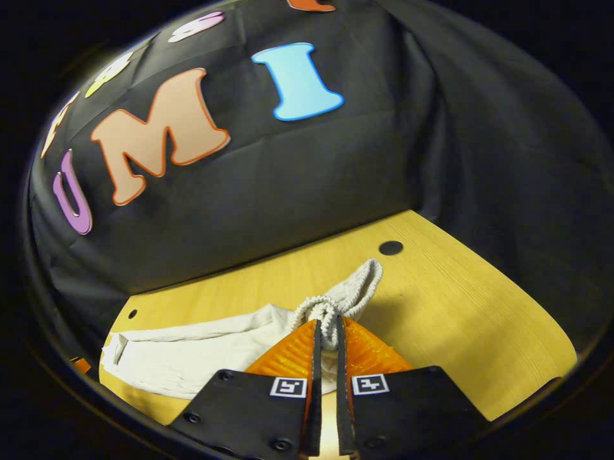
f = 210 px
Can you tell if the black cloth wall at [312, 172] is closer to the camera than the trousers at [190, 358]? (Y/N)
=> N.
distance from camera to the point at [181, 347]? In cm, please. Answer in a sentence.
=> The point at [181, 347] has a depth from the camera of 29.2 cm.
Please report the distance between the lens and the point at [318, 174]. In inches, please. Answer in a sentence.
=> The distance from the camera to the point at [318, 174] is 18.0 in.
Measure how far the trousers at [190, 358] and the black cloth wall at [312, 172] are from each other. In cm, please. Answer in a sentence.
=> The real-world distance between the trousers at [190, 358] and the black cloth wall at [312, 172] is approximately 51.3 cm.
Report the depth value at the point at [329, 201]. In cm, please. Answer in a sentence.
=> The point at [329, 201] sits 49.3 cm from the camera.
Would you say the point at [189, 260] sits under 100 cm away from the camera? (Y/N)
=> Y.
